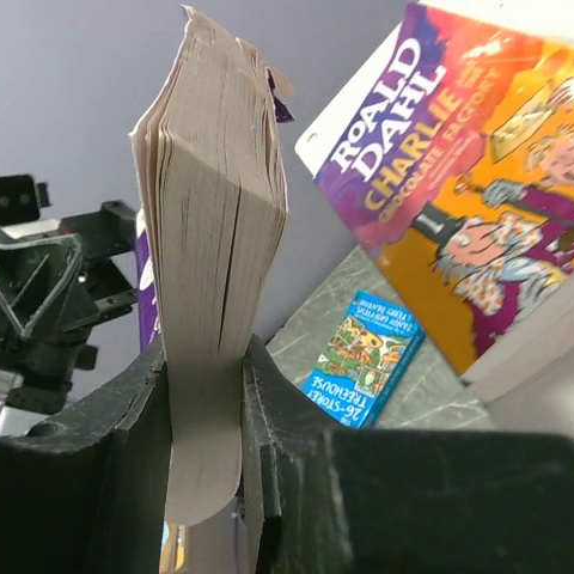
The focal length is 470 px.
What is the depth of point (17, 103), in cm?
64.2
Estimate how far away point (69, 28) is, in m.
0.609
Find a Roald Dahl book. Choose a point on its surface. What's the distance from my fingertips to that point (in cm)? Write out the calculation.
Where the fingertips would meet: pixel (208, 343), depth ≈ 14.9 cm
Roald Dahl book: pixel (462, 170), depth ≈ 23.1 cm
Ahead = object depth − fingertip depth = 23.1 − 14.9 = 8.2 cm
Right of the fingertips ≈ 12.2 cm
Down from the fingertips ≈ -7.5 cm
Total distance = √(ahead² + right² + down²) = √(8.2² + 12.2² + (-7.5)²) = 16.5 cm
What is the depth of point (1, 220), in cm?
38.9
